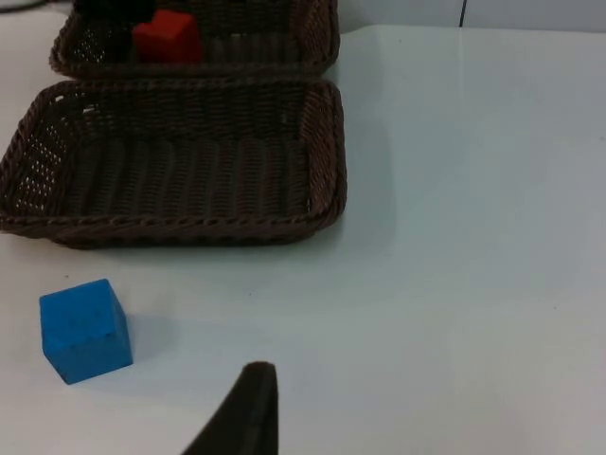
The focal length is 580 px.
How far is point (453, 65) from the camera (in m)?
0.68
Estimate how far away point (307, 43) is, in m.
0.67
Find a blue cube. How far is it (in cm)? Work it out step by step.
Location: (85, 331)
Endpoints: (71, 288), (96, 375)
Size in the image = sqrt((96 - 71)^2 + (375 - 288)^2) = 91 px
True size ≈ 6.8 cm
Distance from the camera = focal length * true size / size in the image = 580 * 6.8 / 91 = 43.3 cm
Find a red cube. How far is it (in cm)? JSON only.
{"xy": [168, 37], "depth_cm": 60.9}
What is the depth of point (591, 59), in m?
0.67
